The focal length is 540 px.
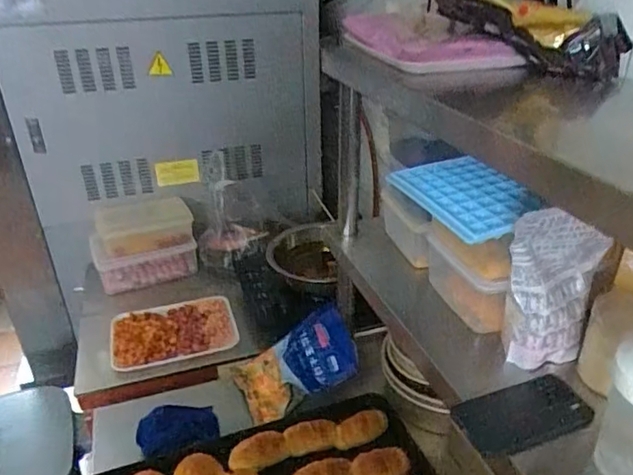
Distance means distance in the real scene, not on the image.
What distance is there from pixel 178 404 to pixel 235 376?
12.0 centimetres

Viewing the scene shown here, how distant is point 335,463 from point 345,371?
173 mm

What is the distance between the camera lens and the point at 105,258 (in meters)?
1.36

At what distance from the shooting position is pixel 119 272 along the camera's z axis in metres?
1.36

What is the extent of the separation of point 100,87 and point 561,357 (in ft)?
3.90

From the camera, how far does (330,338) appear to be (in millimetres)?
1040

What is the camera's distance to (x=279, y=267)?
125.0 centimetres

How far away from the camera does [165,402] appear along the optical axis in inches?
41.45

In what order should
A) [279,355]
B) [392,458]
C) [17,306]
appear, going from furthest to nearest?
1. [17,306]
2. [279,355]
3. [392,458]

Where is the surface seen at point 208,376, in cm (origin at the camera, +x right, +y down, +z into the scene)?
(-22.4, 28.9, 112.9)

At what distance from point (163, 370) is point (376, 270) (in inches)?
19.71

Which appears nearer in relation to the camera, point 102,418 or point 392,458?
point 392,458

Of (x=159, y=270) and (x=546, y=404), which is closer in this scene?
(x=546, y=404)

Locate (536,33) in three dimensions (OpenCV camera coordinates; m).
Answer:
(0.281, -0.259, 0.682)

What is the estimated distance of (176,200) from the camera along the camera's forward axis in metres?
1.45

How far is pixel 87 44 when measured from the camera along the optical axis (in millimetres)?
1346

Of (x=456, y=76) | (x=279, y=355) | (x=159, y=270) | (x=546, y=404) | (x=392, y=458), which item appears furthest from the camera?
(x=159, y=270)

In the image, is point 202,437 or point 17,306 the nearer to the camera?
point 202,437

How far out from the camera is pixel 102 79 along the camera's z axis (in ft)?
4.44

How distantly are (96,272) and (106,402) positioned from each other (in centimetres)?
42.2

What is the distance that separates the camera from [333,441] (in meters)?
0.94

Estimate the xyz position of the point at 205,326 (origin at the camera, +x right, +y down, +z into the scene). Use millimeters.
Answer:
(-250, 202, 1229)

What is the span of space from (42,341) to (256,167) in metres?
0.79
